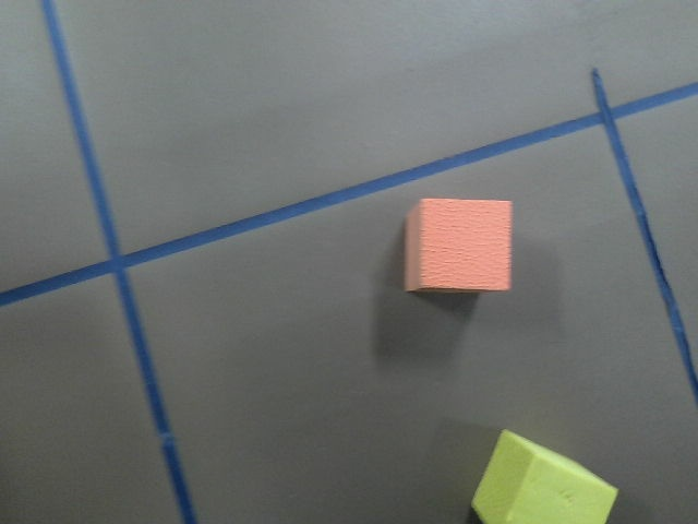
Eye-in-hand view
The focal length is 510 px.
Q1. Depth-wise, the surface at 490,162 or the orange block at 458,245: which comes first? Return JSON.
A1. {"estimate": "orange block at 458,245"}

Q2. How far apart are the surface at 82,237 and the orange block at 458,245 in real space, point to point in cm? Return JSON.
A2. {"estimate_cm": 27.7}

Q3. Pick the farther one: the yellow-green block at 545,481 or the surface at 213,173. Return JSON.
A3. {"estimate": "surface at 213,173"}

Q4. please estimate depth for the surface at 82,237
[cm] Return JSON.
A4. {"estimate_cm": 38.1}

